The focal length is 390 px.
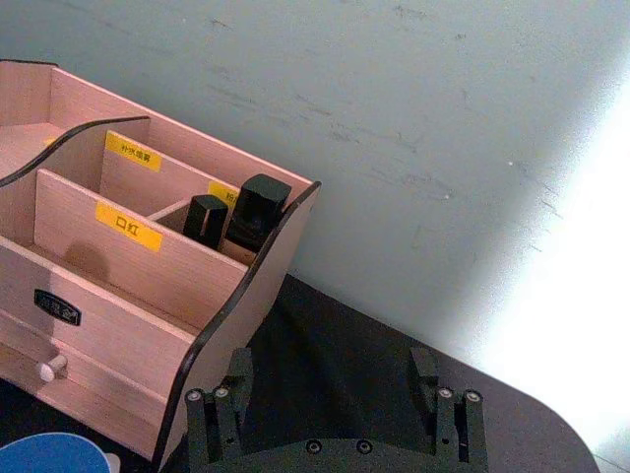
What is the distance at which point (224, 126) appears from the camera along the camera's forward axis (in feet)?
1.376

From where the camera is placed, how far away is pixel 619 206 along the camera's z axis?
0.333m

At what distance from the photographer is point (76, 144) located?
11.00 inches

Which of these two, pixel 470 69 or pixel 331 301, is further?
pixel 331 301

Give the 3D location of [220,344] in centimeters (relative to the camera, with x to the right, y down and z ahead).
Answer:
(-5.5, 6.4, 23.1)

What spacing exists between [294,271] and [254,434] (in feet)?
0.683

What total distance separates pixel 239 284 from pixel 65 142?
16.5 centimetres

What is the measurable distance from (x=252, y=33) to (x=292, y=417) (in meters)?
0.348

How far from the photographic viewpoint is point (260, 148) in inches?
16.36

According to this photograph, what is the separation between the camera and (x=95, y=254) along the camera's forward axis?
0.884 feet

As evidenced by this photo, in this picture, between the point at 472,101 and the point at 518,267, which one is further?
the point at 518,267

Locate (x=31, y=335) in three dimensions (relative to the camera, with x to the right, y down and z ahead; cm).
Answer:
(-17.2, 6.1, 23.5)

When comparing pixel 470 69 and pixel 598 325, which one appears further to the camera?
pixel 598 325

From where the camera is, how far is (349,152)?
38.9cm

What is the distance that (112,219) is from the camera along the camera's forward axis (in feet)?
0.835

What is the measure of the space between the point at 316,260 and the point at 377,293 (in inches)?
3.02

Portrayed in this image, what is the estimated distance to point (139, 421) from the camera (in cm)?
23.9

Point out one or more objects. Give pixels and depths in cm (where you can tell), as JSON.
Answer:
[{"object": "tiered storage box", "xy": [128, 267], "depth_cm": 26.6}, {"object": "blue lid", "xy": [49, 454]}]
